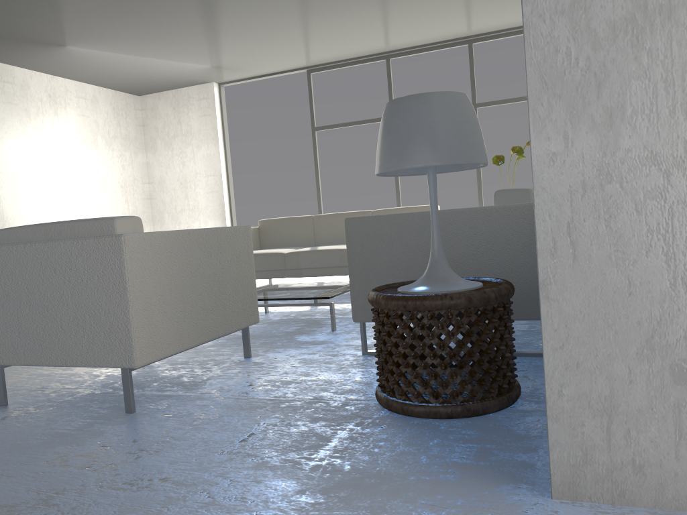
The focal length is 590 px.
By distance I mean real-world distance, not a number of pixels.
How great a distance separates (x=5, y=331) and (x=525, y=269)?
1.90 meters

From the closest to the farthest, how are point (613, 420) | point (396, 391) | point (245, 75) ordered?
point (613, 420), point (396, 391), point (245, 75)

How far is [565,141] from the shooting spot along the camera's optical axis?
1.11m

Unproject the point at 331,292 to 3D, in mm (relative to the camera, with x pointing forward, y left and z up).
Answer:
(3314, 65, -192)

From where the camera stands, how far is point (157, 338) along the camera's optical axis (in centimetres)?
202

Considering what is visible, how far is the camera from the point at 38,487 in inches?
56.1

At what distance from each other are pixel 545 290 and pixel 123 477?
1.08 metres

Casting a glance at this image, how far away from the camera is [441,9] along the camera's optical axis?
5.64 m

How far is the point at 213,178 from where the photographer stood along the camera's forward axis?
7802 mm

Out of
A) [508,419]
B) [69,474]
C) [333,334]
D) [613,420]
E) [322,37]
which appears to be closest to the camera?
[613,420]

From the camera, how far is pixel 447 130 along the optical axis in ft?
5.51

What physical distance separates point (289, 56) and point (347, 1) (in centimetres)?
169

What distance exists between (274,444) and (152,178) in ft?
23.6

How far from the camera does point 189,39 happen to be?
591 cm

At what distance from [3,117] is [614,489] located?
22.1ft

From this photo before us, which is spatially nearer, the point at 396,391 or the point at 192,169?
the point at 396,391

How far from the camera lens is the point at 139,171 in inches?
317

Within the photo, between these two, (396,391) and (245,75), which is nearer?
(396,391)

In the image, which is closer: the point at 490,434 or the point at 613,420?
the point at 613,420

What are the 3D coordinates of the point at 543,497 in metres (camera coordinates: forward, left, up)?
(1.18, -0.40, -0.48)

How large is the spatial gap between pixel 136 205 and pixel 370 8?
4.24 m

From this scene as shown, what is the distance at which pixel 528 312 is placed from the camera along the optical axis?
222cm

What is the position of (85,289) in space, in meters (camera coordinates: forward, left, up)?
(1.97, 0.86, -0.11)
